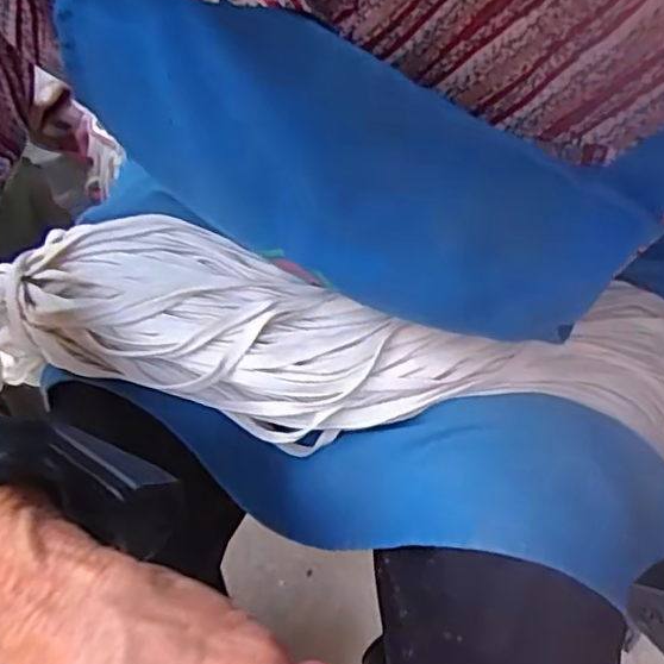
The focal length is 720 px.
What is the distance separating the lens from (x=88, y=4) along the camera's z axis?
25.5cm

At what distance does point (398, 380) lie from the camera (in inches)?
15.58

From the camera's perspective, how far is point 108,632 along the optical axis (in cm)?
18.0

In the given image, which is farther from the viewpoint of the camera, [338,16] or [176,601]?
[338,16]

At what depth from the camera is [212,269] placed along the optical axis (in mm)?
417

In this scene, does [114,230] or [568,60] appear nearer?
[568,60]

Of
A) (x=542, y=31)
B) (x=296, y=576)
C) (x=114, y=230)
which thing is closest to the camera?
(x=542, y=31)

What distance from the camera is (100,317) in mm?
392

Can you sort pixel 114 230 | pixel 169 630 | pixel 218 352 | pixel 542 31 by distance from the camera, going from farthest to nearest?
pixel 114 230 → pixel 218 352 → pixel 542 31 → pixel 169 630

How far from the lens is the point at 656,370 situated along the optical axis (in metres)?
0.405

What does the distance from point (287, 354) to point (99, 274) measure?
0.376ft

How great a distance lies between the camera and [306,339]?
40.2 cm

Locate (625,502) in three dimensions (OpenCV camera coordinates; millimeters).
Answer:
(151, 88, 370)

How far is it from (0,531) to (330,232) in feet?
0.545

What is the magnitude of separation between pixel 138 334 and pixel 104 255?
58 mm

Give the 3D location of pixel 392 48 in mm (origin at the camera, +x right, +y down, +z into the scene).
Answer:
(20, -92, 237)

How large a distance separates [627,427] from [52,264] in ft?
1.106

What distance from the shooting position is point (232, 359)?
38.6 centimetres

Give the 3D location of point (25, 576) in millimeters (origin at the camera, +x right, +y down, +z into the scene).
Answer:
(-81, 65, 192)

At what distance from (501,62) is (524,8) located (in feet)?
0.065

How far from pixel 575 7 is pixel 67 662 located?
0.752ft

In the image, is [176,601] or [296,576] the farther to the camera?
[296,576]

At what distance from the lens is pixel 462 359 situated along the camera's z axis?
1.285 ft
